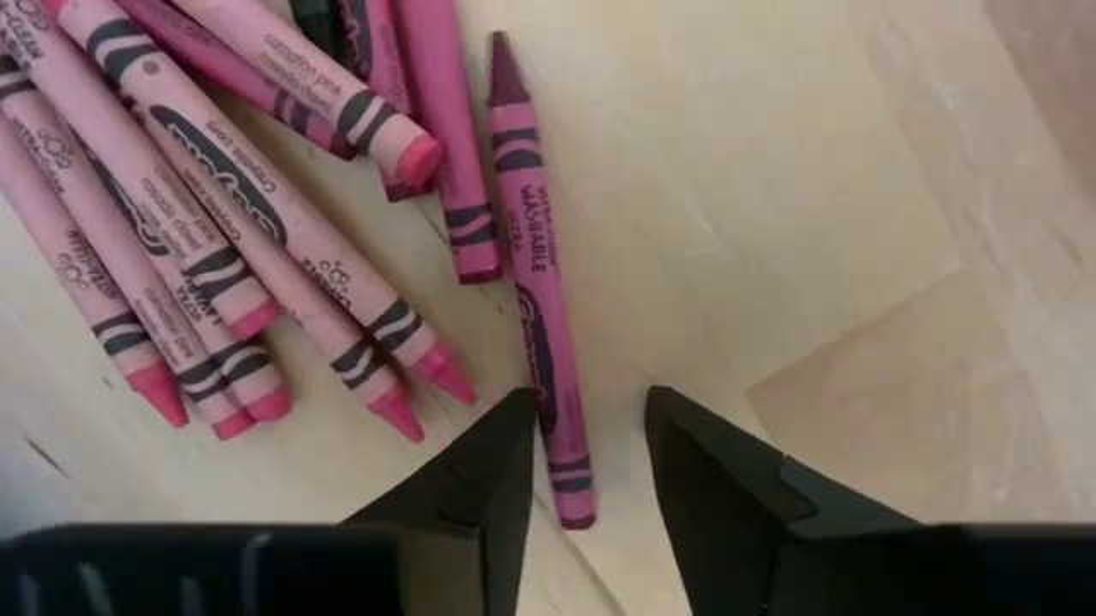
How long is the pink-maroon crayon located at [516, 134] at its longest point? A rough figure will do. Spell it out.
Ninety-one millimetres.
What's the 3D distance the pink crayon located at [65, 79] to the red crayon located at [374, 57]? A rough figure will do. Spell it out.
Forty-eight millimetres.
